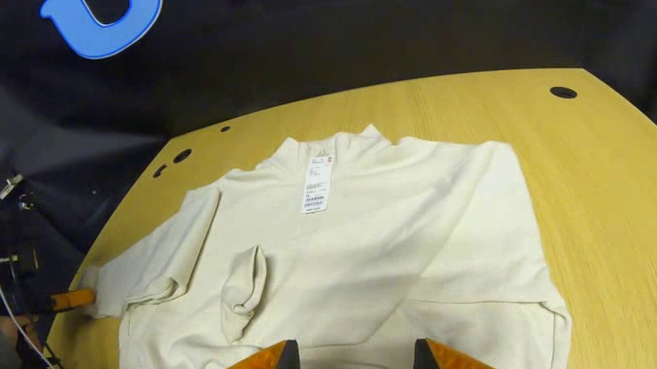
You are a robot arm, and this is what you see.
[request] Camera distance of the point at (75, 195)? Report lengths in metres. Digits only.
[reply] 0.712
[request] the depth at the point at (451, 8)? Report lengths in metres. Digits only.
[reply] 0.489
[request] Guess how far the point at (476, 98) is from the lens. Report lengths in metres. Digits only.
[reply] 0.529
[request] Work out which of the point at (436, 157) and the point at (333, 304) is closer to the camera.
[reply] point at (333, 304)
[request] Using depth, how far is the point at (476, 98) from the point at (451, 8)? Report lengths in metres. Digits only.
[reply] 0.217
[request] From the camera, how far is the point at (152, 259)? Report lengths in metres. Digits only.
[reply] 0.424
